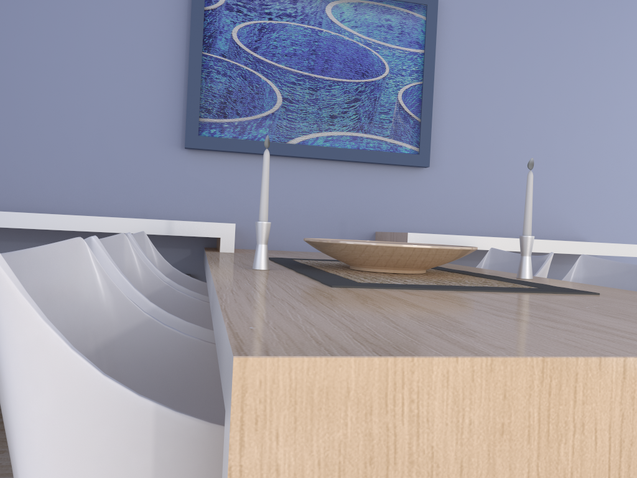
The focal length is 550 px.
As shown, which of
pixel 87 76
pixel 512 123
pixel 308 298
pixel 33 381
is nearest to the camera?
pixel 33 381

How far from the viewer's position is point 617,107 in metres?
3.21

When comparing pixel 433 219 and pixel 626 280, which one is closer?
pixel 626 280

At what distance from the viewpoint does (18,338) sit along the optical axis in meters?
0.56

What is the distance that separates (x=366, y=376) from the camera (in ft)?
1.54

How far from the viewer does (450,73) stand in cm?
299

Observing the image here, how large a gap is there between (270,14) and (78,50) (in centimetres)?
93

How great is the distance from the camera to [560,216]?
315 centimetres

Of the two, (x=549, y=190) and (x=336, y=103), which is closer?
(x=336, y=103)

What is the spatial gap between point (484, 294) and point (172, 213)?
195 centimetres

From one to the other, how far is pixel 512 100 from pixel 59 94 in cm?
235

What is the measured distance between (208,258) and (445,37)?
1956 millimetres

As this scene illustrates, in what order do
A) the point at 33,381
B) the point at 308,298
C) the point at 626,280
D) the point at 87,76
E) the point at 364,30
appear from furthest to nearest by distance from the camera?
the point at 364,30 > the point at 87,76 > the point at 626,280 > the point at 308,298 > the point at 33,381

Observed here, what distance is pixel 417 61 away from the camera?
2.87m

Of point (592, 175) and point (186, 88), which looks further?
point (592, 175)

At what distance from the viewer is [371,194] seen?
2907mm

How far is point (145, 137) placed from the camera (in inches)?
105

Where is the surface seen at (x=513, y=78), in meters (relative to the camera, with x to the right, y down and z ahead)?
(1.08, -0.89, 3.07)

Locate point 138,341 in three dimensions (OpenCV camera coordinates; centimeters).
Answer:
(-33, 19, 100)

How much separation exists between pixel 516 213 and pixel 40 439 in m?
2.90

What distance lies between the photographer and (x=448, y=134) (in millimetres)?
2993

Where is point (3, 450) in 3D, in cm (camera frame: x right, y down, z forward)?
(-111, 74, 194)

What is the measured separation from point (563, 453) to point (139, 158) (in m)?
2.48
